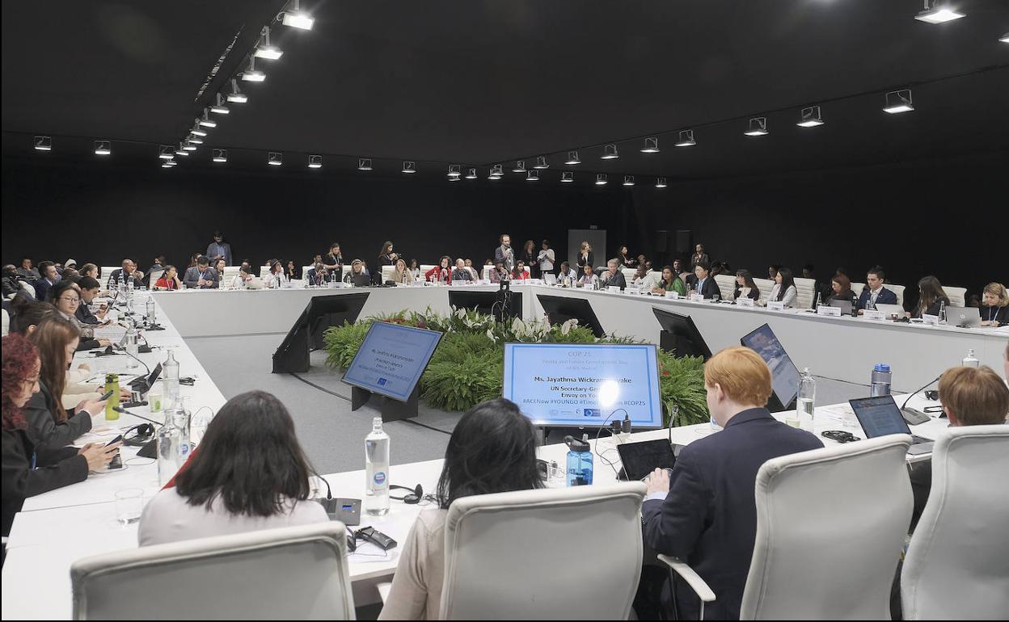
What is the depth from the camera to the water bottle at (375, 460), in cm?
209.4
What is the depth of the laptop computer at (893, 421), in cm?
287.7
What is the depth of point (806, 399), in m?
3.21
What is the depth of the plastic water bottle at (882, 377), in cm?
352.9
